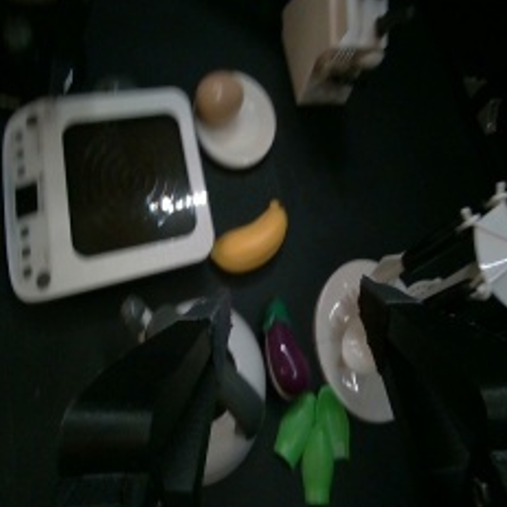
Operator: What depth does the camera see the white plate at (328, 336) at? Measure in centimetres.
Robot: 40.5
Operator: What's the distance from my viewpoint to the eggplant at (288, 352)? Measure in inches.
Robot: 13.8
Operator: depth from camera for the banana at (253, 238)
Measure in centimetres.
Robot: 39.2
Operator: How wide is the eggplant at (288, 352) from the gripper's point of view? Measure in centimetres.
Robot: 3.3
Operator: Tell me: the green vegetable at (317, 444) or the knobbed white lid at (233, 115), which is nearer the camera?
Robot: green vegetable
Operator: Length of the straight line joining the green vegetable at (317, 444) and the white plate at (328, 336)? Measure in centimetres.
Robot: 9.0
